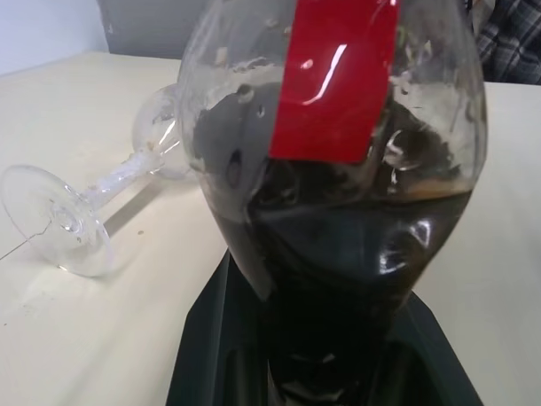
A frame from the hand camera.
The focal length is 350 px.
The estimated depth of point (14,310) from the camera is 17 centimeters.
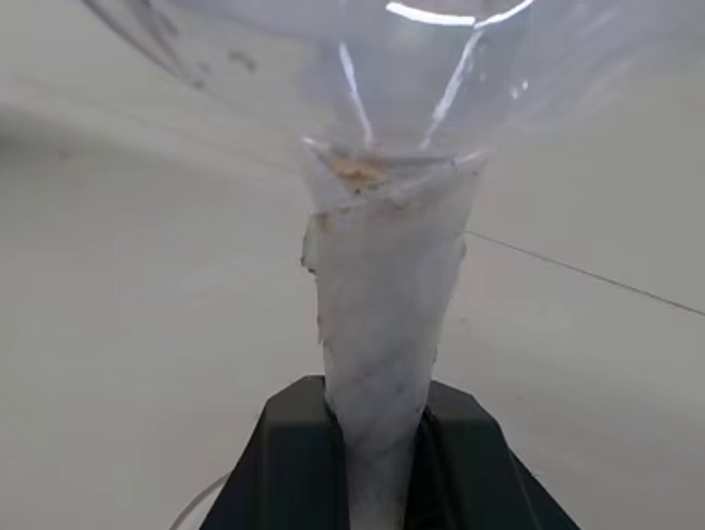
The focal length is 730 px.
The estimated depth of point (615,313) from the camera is 18 centimeters.
